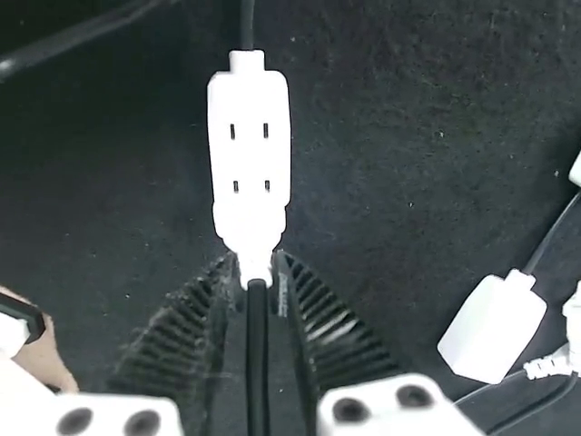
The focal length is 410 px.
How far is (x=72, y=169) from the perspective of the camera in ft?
0.552

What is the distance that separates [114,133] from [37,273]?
0.254ft

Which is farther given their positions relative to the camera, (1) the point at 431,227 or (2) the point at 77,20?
(1) the point at 431,227

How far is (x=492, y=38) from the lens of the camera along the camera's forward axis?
0.513 ft

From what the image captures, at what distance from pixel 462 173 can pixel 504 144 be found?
0.020m

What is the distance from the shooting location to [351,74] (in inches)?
6.25

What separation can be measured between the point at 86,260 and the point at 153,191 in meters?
0.047

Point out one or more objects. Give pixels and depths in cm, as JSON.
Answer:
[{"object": "outlet socket", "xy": [251, 155], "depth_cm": 13.3}]

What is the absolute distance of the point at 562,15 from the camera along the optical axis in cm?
15.5

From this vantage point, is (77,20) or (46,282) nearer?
(77,20)

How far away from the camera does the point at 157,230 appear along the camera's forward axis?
182mm

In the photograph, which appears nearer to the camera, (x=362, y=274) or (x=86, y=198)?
(x=86, y=198)

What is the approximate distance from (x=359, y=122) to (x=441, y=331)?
0.404ft

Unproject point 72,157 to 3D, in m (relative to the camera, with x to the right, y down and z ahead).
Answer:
(-0.086, -0.022, 0.166)

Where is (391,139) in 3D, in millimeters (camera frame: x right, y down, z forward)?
(44, -30, 171)

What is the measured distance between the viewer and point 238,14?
0.148 m

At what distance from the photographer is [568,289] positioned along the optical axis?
0.699ft

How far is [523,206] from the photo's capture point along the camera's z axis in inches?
7.47
